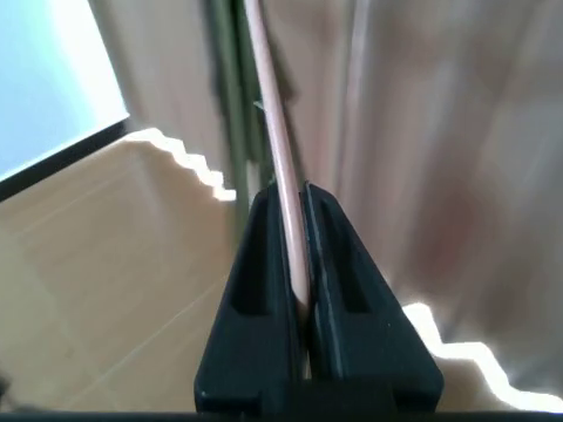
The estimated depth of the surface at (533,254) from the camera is 72.5 cm.
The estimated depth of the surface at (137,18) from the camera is 109.5 cm.
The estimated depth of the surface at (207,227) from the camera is 144.1 cm.
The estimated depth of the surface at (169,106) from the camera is 142.1 cm.
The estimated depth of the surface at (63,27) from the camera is 152.2 cm.
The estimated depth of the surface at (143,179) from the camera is 165.0 cm.
